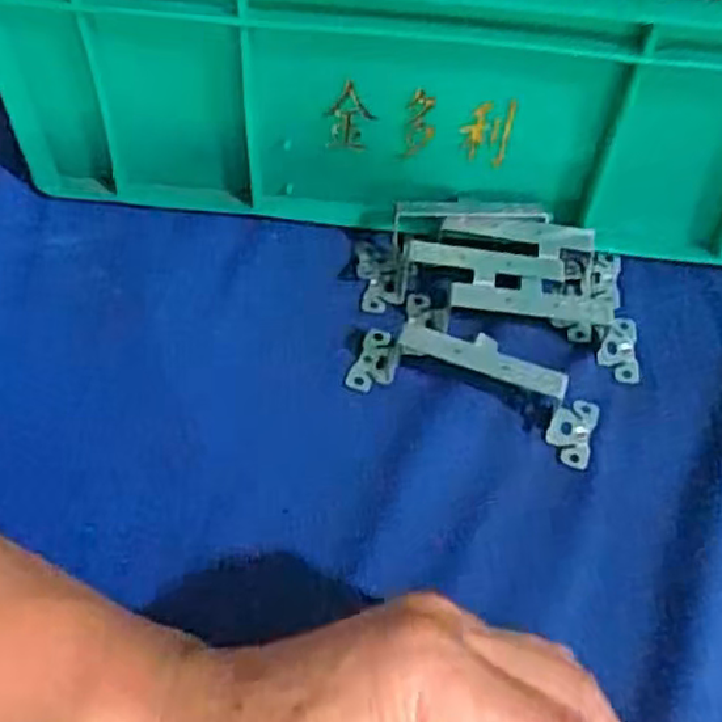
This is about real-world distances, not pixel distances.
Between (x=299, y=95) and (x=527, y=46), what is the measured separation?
0.10 meters

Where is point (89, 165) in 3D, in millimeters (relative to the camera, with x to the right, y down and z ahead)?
(-134, -98, 436)

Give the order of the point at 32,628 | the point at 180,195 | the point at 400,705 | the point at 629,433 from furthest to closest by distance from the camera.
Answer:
1. the point at 180,195
2. the point at 629,433
3. the point at 32,628
4. the point at 400,705

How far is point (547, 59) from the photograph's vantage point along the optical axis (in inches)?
13.66

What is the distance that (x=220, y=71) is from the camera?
0.37 meters

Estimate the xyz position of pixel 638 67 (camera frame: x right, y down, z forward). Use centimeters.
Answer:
(11.0, -11.7, 34.7)

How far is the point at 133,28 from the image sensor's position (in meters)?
0.35

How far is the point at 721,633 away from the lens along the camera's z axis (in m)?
0.35

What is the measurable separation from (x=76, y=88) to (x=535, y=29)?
20.1 centimetres

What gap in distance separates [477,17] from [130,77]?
153mm

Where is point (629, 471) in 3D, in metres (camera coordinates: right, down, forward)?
(0.112, 0.044, 0.386)

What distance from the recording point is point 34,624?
279 millimetres

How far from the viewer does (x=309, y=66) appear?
362 mm

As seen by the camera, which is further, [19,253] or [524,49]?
[19,253]

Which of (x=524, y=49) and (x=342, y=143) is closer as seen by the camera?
(x=524, y=49)

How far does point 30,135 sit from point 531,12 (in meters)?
0.24

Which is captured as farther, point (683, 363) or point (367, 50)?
point (683, 363)

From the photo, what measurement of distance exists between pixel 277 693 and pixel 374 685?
29 millimetres

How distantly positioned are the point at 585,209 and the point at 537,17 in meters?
0.12

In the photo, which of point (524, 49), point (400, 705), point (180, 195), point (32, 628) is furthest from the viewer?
point (180, 195)

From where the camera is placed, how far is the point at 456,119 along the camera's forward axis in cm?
38.6

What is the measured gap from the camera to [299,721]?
0.26 m

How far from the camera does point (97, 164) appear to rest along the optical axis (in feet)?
1.43
